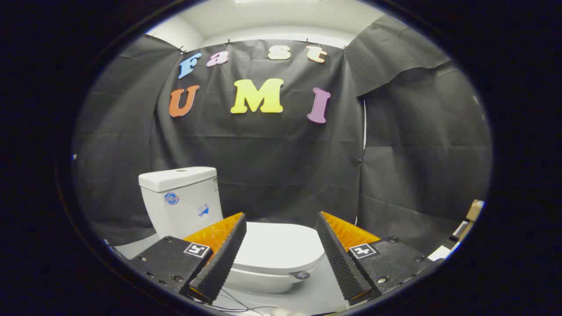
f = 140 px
Input: Along the optical axis, what's the offset from the spot at [175, 174] to the spot at [262, 73]?
Output: 56.6 cm
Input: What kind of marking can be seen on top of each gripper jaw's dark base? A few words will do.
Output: Black-and-white square marker
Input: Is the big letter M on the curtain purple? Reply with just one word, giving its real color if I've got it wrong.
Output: Yellow
Input: What depth does the camera see the small round blue sticker at [171, 198] at?
Output: 30.1 cm
Input: depth of the spot at [301, 156]
Output: 108.1 cm
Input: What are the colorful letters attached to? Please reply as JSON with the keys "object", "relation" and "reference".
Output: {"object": "colorful letters", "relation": "on", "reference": "black curtain"}
